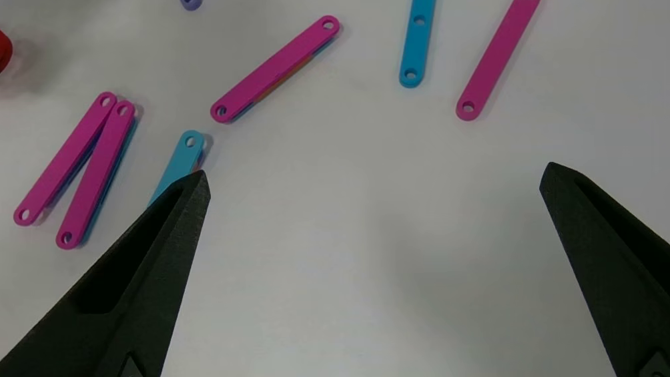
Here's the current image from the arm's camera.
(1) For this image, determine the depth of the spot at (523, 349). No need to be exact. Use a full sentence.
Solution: The estimated depth of the spot at (523, 349) from the camera is 265 mm.
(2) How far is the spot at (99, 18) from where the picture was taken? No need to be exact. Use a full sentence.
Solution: The range from the camera to the spot at (99, 18) is 421 mm.
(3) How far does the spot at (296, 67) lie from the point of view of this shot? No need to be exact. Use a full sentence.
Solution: In this image, the depth of the spot at (296, 67) is roughly 358 mm.
